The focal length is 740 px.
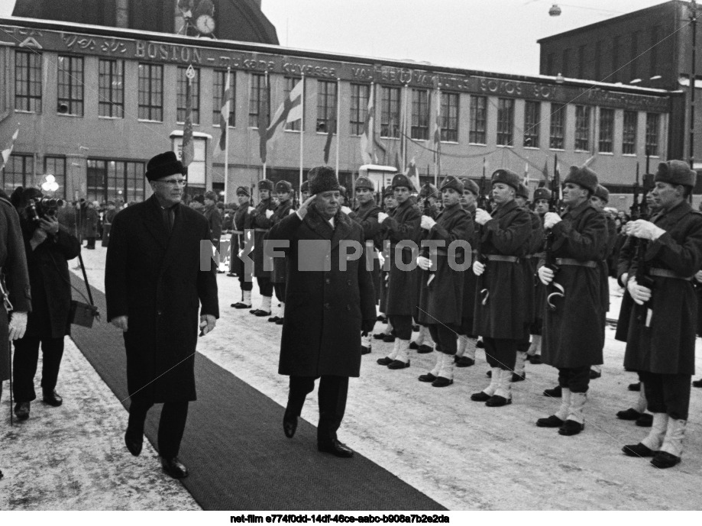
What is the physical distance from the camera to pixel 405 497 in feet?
14.2

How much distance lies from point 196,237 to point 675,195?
11.1 feet

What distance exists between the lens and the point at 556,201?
10474 mm

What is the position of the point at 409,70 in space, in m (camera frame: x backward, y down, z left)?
(-34.92, -9.03, -2.76)

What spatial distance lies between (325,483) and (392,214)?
5.55 m

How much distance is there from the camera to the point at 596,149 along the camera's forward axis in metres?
40.7

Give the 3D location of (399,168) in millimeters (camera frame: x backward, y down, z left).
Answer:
(-29908, -3806, -1963)

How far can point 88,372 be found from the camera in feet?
25.1

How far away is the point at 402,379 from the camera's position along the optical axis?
780cm

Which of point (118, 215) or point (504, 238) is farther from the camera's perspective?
point (504, 238)

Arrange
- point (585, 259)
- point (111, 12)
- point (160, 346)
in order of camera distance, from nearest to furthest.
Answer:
1. point (160, 346)
2. point (585, 259)
3. point (111, 12)

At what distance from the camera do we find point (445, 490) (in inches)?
176

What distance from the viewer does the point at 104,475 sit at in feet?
15.2

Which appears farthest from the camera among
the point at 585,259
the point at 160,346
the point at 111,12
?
the point at 111,12

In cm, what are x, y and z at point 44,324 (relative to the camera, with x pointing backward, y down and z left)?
(-603, 50, 250)

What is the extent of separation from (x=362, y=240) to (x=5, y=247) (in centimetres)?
258

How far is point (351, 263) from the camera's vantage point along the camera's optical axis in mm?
5481

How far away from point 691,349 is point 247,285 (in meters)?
8.78

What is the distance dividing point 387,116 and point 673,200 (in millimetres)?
31027

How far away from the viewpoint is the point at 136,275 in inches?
183

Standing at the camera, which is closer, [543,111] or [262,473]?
[262,473]

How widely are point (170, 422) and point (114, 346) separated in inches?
184

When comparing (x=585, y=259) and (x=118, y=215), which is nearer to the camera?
(x=118, y=215)
